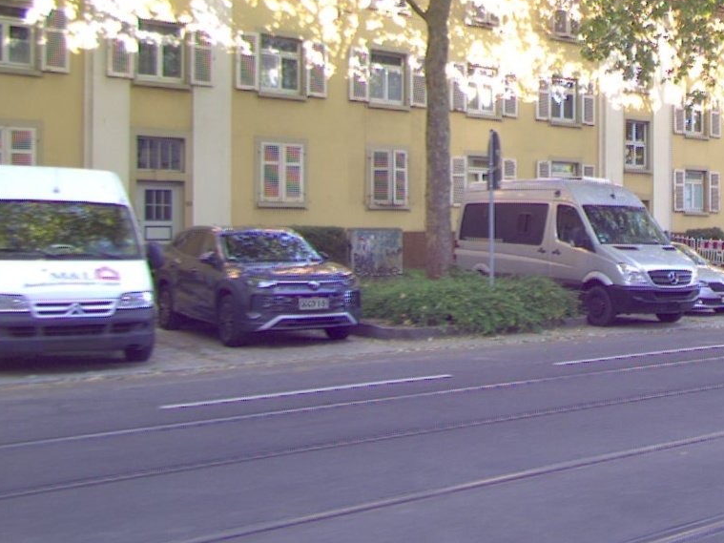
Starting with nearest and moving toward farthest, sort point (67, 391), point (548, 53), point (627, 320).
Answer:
point (67, 391) → point (627, 320) → point (548, 53)

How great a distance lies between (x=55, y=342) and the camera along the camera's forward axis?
1158 centimetres

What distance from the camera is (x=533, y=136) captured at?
3174cm

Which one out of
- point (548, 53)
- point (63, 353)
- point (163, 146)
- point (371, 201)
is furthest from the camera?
point (548, 53)

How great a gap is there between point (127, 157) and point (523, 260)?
12.2 m

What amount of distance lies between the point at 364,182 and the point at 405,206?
61.2 inches

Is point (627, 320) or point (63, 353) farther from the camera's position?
point (627, 320)

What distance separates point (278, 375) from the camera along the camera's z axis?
1013 cm

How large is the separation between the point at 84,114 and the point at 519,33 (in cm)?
1384

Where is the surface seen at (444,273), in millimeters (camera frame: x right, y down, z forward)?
(1345, 34, 15222)

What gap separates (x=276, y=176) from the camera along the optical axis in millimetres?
27606

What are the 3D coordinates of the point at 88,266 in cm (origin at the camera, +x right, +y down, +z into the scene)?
(-306, -8, 1196)

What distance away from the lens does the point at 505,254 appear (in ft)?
60.5

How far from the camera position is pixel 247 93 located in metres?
27.2

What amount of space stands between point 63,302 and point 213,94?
15764 mm

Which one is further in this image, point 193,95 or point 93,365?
point 193,95

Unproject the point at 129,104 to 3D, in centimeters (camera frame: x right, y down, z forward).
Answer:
(-569, -411, 2571)

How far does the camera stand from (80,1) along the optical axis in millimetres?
25150

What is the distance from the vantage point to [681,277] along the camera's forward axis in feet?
51.8

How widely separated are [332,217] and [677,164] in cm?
1663

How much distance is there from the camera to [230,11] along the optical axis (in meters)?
26.9

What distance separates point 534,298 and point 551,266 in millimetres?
1668

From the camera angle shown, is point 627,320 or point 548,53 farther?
point 548,53
